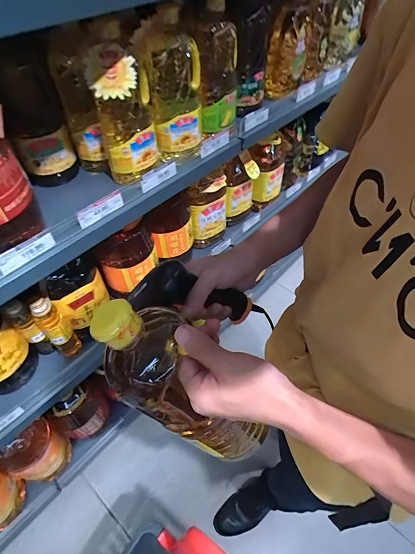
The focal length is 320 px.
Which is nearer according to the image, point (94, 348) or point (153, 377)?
point (153, 377)

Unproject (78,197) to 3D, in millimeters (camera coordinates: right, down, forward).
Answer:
(-303, -186, 760)

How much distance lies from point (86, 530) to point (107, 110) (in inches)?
48.13

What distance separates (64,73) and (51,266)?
36.6 cm

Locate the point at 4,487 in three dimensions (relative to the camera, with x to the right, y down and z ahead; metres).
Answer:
(-0.538, 0.557, 0.856)

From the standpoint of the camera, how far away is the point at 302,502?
748 mm

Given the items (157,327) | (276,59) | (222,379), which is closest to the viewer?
(222,379)

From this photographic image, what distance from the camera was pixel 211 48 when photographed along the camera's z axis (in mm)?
684

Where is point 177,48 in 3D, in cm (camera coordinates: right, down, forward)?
(-5.8, -43.7, 61.7)

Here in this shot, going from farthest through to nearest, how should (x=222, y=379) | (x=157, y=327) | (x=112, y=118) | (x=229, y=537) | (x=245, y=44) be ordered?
(x=229, y=537), (x=245, y=44), (x=112, y=118), (x=157, y=327), (x=222, y=379)

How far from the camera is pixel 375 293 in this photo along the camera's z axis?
27.3cm

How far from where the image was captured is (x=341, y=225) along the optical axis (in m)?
0.334

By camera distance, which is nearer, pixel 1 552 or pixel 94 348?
pixel 94 348

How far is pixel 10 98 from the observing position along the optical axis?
68.1cm

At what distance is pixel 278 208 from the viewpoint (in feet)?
4.104

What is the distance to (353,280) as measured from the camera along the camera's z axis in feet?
0.982

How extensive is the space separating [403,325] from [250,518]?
1082 millimetres

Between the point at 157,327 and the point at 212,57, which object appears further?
the point at 212,57

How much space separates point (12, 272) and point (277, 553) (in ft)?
3.850

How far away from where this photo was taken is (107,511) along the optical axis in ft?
3.511

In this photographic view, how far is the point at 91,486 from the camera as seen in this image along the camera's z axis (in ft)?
3.562

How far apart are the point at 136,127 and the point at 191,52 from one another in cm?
18.1

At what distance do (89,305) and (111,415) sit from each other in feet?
1.769
